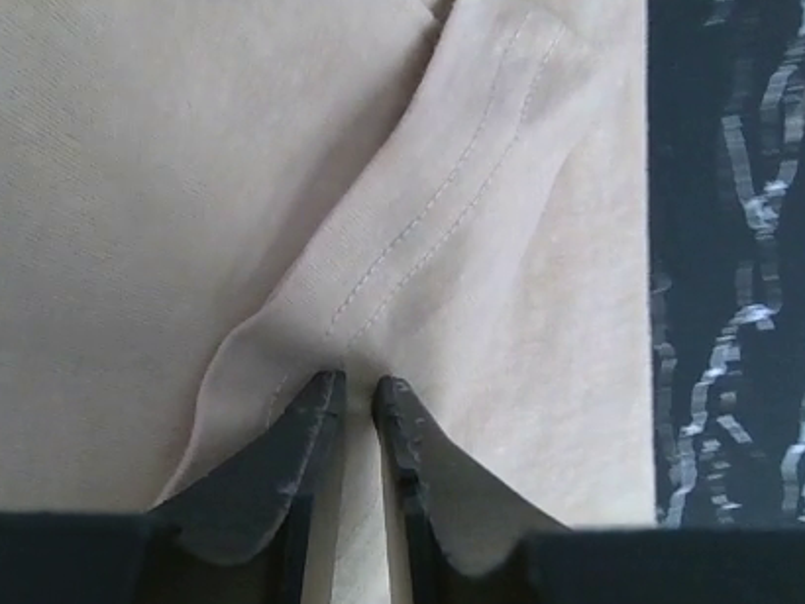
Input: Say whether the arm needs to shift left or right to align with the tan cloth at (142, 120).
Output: Left
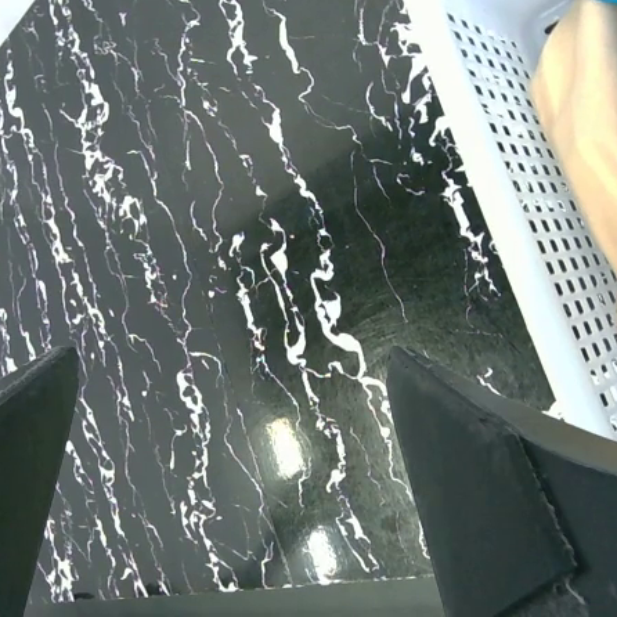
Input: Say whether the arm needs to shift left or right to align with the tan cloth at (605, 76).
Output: Right
